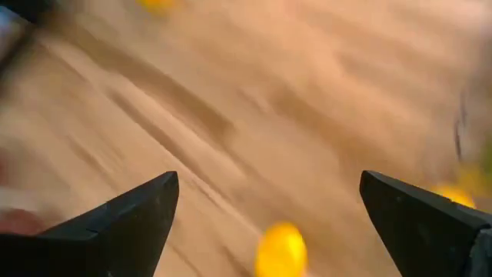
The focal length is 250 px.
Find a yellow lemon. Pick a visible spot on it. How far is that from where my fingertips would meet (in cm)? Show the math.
Where the fingertips would meet: at (275, 181), depth ≈ 10.9 cm
Yellow lemon: at (282, 252), depth ≈ 25.3 cm
Ahead = object depth - fingertip depth = 25.3 - 10.9 = 14.4 cm
Right of the fingertips ≈ 2.2 cm
Down from the fingertips ≈ 9.8 cm
Straight-line distance = √(ahead² + right² + down²) = √(14.4² + 2.2² + 9.8²) = 17.6 cm
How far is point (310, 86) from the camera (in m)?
0.326
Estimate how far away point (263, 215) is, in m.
0.307
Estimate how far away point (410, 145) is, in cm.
28.0
